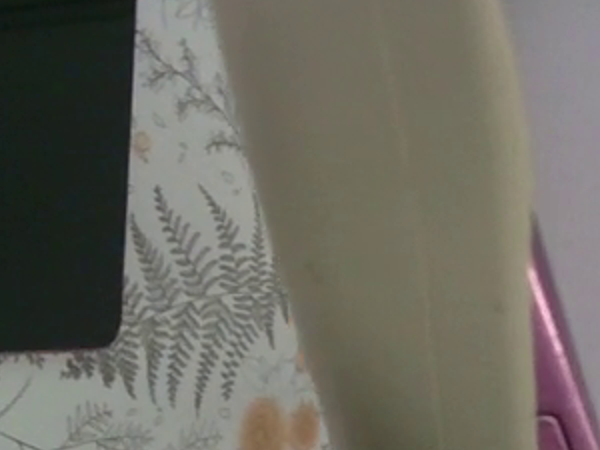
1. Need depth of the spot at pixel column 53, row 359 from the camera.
0.323m
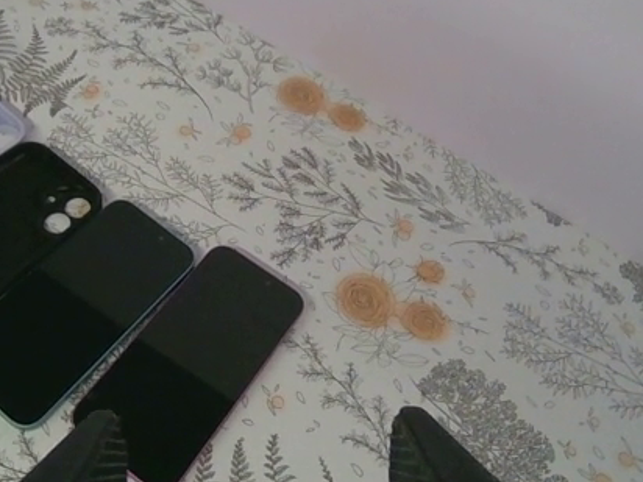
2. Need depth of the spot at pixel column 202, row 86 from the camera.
0.511m
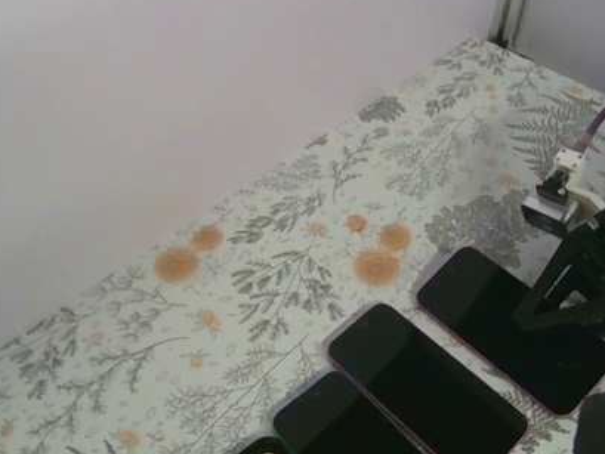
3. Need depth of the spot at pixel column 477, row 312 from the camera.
0.543m
